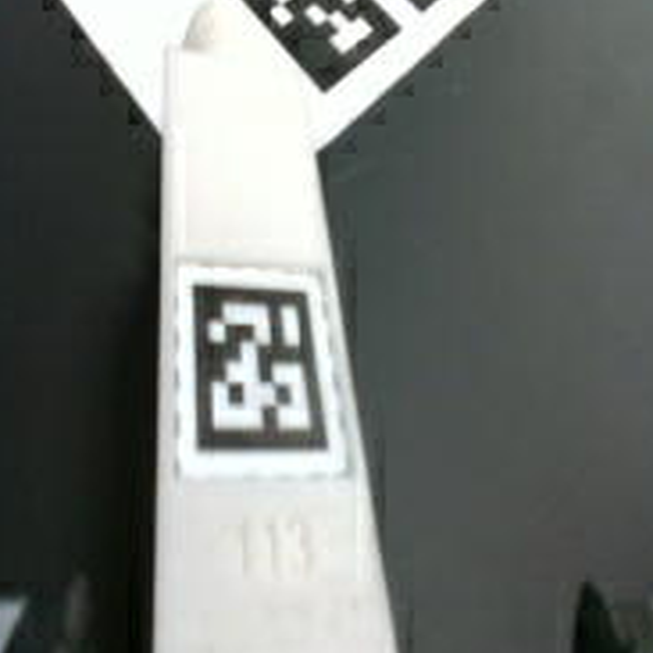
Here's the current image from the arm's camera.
Q1. Pixel column 551, row 180 is further than pixel column 83, row 151 by how much?
A: 7.0 cm
B: 4.6 cm
A1. B

Q2. Depth estimate for pixel column 579, row 308, please.
A: 24.1 cm
B: 16.5 cm
C: 35.2 cm
D: 11.3 cm
A2. B

Q3. How far from the camera would you say pixel column 190, row 437 is?
A: 17.4 cm
B: 7.9 cm
C: 25.8 cm
D: 11.7 cm
A3. B

Q4. Report the depth value at pixel column 26, row 308.
A: 12.1 cm
B: 39.6 cm
C: 71.7 cm
D: 21.9 cm
A4. A

Q5. closer to camera: pixel column 405, row 626 or pixel column 62, row 94?
A: pixel column 405, row 626
B: pixel column 62, row 94
A5. A

Q6. Can you estimate how far pixel column 26, row 308 is from pixel column 405, row 626?
A: 23.9 cm
B: 8.9 cm
C: 5.4 cm
D: 14.6 cm
A6. B

